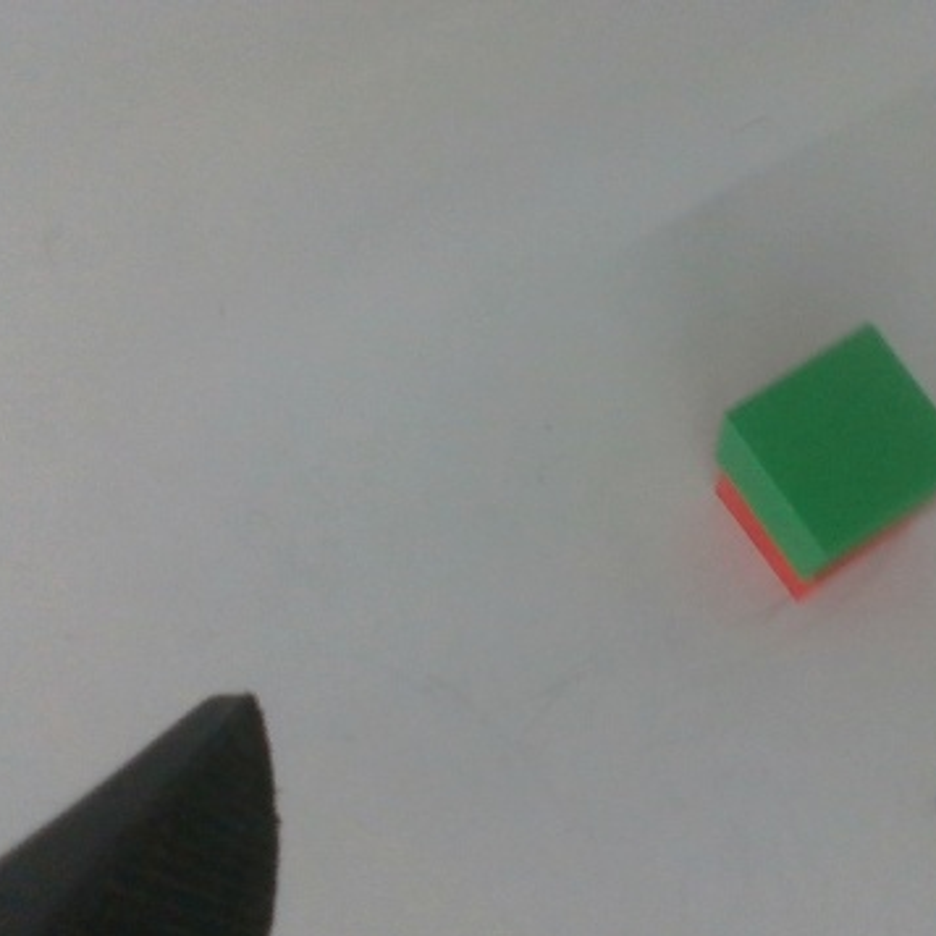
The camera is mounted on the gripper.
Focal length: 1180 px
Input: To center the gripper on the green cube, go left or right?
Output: right
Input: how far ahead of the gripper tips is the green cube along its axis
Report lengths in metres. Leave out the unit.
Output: 0.182
